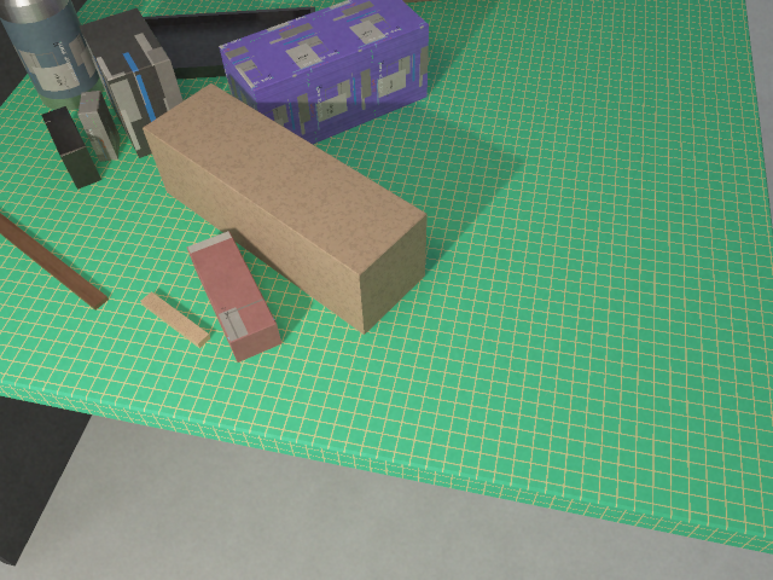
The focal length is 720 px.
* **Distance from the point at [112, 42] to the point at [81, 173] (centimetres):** 12
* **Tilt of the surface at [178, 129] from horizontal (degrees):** 0
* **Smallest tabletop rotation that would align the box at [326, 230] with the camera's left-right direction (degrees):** 41
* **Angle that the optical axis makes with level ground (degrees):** 54
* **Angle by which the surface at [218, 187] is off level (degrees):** 89
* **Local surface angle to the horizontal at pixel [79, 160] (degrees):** 90
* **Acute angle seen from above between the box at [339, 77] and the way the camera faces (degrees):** 61
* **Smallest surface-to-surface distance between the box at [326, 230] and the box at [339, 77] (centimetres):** 1
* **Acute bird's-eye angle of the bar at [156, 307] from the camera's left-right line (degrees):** 38
